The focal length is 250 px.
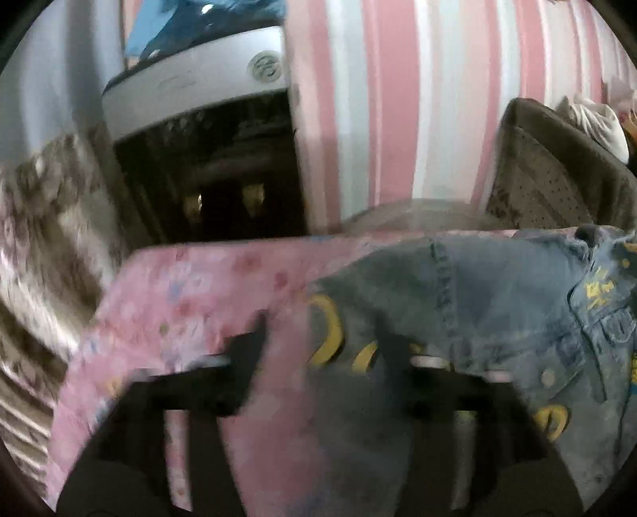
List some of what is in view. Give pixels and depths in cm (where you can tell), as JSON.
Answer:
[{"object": "water dispenser", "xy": [207, 159]}, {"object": "pink floral bedspread", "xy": [191, 294], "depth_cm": 23.6}, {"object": "denim jacket", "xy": [498, 302], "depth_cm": 15.4}]

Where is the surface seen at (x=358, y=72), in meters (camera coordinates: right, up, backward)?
(0.108, 0.484, -0.515)

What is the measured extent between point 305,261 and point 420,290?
13.1 cm

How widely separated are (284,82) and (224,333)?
0.33 metres

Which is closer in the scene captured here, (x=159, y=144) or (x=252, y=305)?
(x=252, y=305)

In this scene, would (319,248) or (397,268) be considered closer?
(397,268)

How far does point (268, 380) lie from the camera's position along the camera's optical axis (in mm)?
165

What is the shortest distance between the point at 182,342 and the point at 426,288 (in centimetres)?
21.6

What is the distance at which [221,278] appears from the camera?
0.828 ft

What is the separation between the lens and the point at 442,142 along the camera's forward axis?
24.83 inches

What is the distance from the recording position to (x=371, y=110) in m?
0.59

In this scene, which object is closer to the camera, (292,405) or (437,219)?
(292,405)

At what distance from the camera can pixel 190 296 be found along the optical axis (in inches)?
9.24

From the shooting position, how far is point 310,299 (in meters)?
0.22

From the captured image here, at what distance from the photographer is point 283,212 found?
47.2 cm

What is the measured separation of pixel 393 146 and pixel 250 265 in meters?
0.59

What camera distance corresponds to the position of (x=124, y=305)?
226mm

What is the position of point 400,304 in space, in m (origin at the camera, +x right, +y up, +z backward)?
(0.062, -0.037, -0.176)
